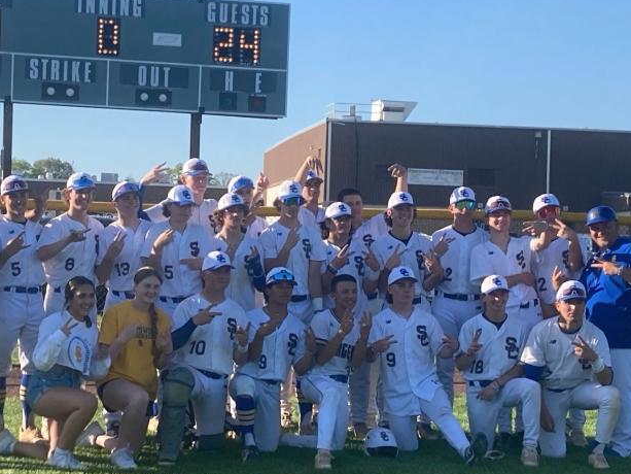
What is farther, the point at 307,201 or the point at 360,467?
the point at 307,201

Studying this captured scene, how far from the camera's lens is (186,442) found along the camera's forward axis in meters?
6.80

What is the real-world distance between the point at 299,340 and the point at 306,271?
2.19ft

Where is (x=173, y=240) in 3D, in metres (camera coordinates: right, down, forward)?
(-1.08, 0.03, 7.08)

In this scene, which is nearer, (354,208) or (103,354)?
(103,354)

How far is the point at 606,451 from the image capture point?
7.07 meters

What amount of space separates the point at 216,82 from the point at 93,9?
8.19 ft

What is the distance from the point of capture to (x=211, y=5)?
54.2 feet

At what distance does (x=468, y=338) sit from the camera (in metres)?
6.87

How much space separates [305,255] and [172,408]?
1827 millimetres

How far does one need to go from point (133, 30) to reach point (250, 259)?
33.7 feet

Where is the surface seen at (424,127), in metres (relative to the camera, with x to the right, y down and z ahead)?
(4.19, -4.22, 36.60)

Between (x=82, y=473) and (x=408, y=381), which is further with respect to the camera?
(x=408, y=381)

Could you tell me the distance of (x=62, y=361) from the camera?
5958 millimetres

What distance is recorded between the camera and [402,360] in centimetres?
689

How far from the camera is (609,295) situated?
727 cm

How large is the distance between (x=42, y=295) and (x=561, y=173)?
32.6 metres

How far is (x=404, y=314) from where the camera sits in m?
7.01

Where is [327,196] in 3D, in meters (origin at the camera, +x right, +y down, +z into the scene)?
(0.45, -1.51, 34.97)

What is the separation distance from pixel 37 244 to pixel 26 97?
9.65 meters

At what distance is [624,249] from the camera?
286 inches
